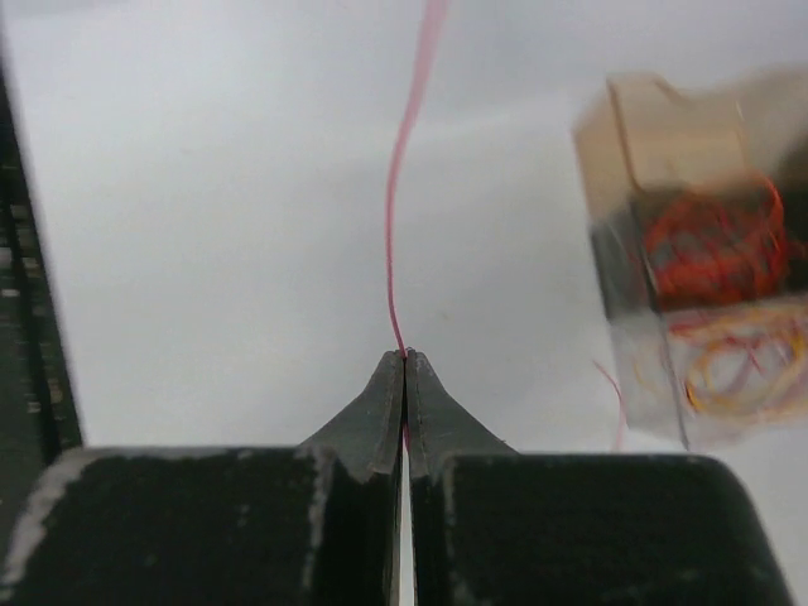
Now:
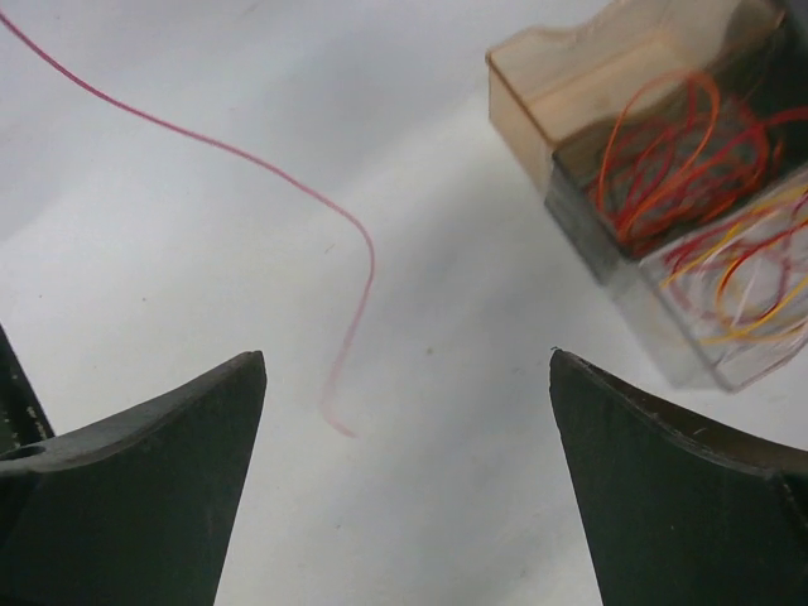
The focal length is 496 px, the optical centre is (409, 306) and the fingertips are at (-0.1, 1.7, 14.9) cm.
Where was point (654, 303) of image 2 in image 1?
[653, 353]
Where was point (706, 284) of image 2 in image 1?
[688, 354]
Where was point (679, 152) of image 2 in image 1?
[717, 240]
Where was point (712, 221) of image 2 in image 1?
[722, 306]
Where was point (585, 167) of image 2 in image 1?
[647, 219]
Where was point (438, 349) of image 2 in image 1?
[452, 316]
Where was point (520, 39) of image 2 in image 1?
[646, 82]
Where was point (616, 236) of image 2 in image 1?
[655, 289]
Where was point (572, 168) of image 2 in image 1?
[641, 216]
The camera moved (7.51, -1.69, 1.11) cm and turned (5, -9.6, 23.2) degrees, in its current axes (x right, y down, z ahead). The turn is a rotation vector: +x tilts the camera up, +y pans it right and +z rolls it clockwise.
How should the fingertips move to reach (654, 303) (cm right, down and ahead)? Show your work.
Same point in image 1: (653, 353)
Lens distortion: small
Without the rotation = (653, 353) rotated by (-5, 9.6, -23.2) degrees = (773, 274)
Shift in x = 773 − 654 = 119 px
Pixels from centre = 773 − 409 = 364 px
Depth = (focal length × move right − pixels from centre × move ahead) ÷ shift = (496 × 7.51 − 364 × 1.11) ÷ 119 = (3724.96 − 404.04) ÷ 119 = 3320.92 ÷ 119 = 27.9 cm
Right of the camera = (x − centre x) × depth ÷ focal length = (654 − 409) × 27.9 ÷ 496 = 13.8 cm
Down from the camera = (y − centre y) × depth ÷ focal length = (303 − 306) × 27.9 ÷ 496 = -0.2 cm
Offset = (right, down, depth) − fingertips = (13.8, -0.2, 27.9) − (-0.1, 1.7, 14.9) = (13.9, -1.9, 13.0) cm
Between the fingers? no
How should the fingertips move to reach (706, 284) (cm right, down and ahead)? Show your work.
Same point in image 1: (688, 354)
Lens distortion: small
Without the rotation = (688, 354) rotated by (-5, 9.6, -23.2) degrees = (814, 259)
Shift in x = 814 − 706 = 108 px
Pixels from centre = 814 − 409 = 405 px
Depth = (focal length × move right − pixels from centre × move ahead) ÷ shift = (496 × 7.51 − 405 × 1.11) ÷ 108 = (3724.96 − 449.55) ÷ 108 = 3275.41 ÷ 108 = 30.3 cm
Right of the camera ≈ 18.4 cm
Down from the camera ≈ -1.3 cm
Offset = (right, down, depth) − fingertips = (18.4, -1.3, 30.3) − (-0.1, 1.7, 14.9) = (18.5, -3.0, 15.4) cm
Between the fingers? no
